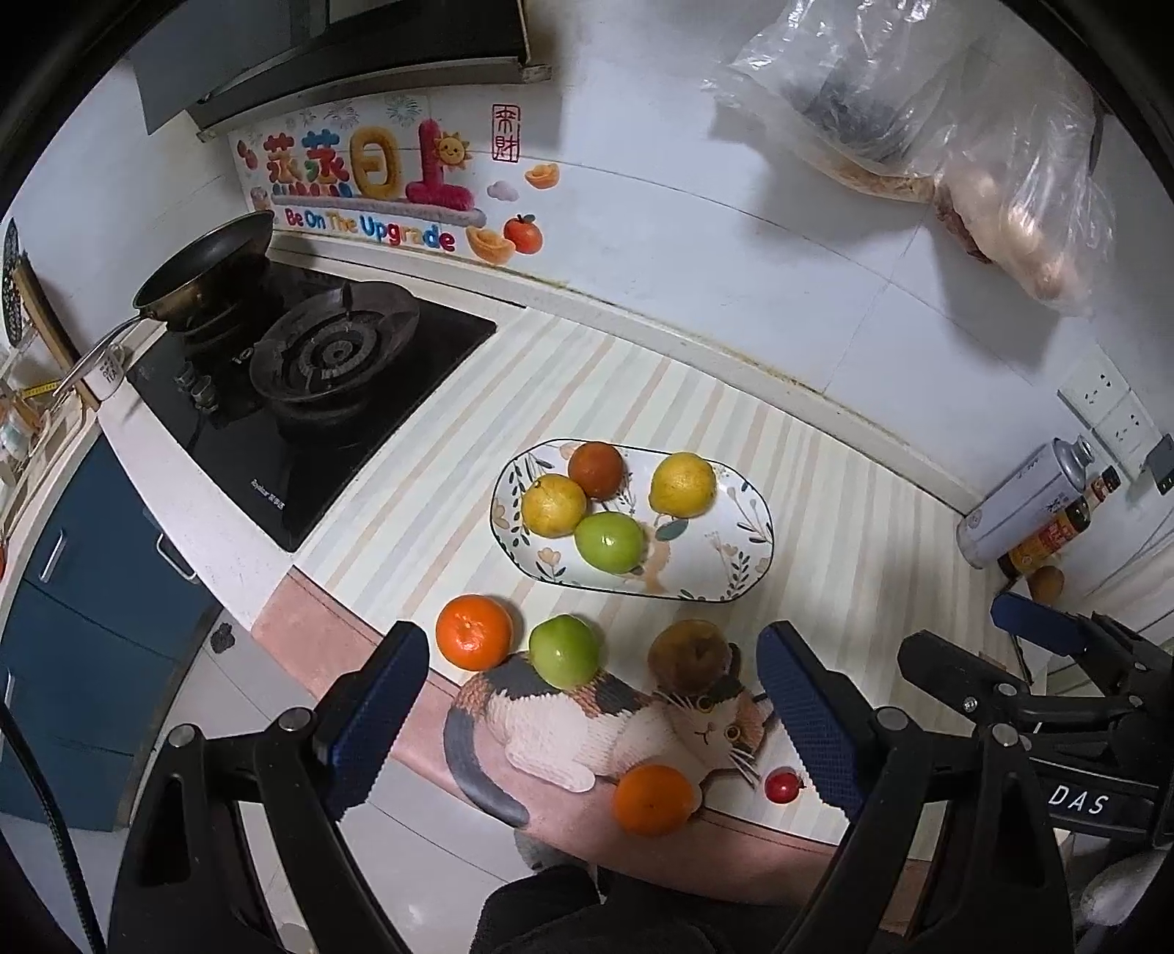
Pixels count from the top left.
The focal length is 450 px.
Tracing a straight line with your finger from the gas stove located at [279, 392] toward the big orange located at [475, 627], do you move left or right?
Answer: Right
Which direction, right or left from the camera's perspective, does the brown-orange fruit located at [596, 465] travel if someone pushes it directly away from the gas stove located at [279, 392]?
Answer: Right
